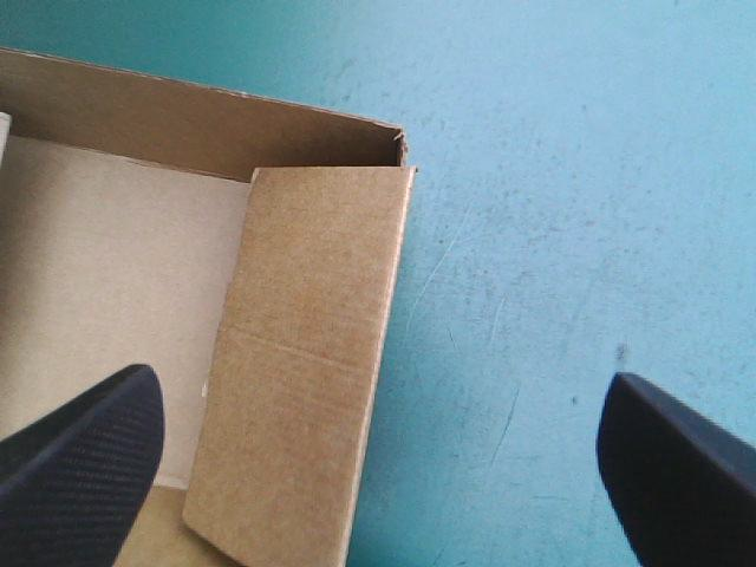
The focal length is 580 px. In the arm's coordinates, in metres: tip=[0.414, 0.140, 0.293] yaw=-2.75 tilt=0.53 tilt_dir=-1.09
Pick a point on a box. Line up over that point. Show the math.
Box: pixel (308, 307)
Spot straight below the gripper: (395, 375)
Gap right in the image ≈ -0.034 m
Gap up in the image ≈ 0.029 m
Image right, in the arm's axes = (cos(yaw), sin(yaw)) = (cos(-2.75), sin(-2.75)) = (-0.924, -0.382)
Image up, in the arm's axes = (-sin(yaw), cos(yaw)) = (0.382, -0.924)
Move = gap right × image right + gap up × image up = -0.034 × (-0.924, -0.382) + 0.029 × (0.382, -0.924) = (0.042, -0.014) m
New position = tip + move = (0.414, 0.140) + (0.042, -0.014) = (0.456, 0.126) m
Distance to move = √(0.042² + (-0.014)²) = 0.044 m
Already lined up (within 0.02 m)? 0.044 ≥ 0.02, so no
